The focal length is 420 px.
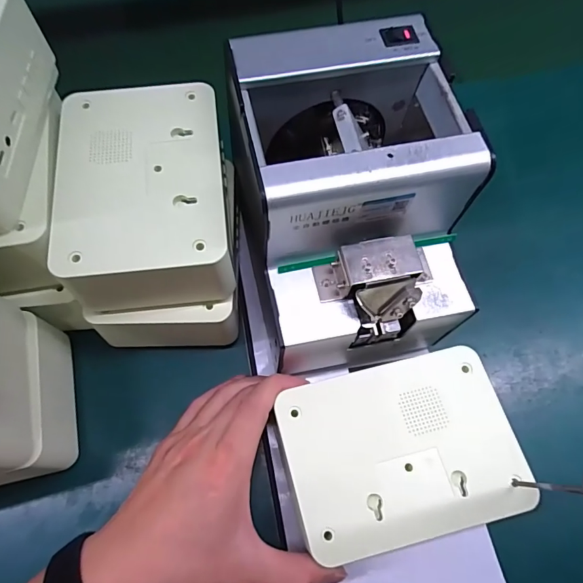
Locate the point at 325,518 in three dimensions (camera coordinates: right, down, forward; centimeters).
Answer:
(1.9, 13.2, 23.8)

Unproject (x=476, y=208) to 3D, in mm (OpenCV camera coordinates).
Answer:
(168, -75, 400)

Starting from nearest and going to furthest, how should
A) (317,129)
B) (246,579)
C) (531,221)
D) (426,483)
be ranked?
(246,579) → (426,483) → (317,129) → (531,221)

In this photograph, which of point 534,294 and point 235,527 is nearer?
point 235,527

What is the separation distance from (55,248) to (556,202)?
16.31 inches

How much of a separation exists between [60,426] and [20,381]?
47 mm

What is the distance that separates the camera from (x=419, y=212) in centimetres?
28.5

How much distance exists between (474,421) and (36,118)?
1.082ft

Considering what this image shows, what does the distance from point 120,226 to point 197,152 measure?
0.222 feet

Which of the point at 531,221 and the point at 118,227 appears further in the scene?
the point at 531,221

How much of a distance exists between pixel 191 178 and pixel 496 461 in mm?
251

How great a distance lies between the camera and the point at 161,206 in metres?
0.250

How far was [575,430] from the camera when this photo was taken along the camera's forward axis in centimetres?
32.1

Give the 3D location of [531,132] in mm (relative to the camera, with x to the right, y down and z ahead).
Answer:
(234, -155, 438)

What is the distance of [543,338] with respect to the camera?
1.150 ft

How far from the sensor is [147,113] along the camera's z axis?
10.87 inches

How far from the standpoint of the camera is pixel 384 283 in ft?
0.817

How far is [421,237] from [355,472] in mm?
155

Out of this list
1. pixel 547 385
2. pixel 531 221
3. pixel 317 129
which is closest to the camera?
pixel 317 129

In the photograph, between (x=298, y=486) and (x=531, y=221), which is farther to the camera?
(x=531, y=221)

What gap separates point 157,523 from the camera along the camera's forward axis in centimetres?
22.2

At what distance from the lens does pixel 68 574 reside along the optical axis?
211 millimetres

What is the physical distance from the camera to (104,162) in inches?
10.23
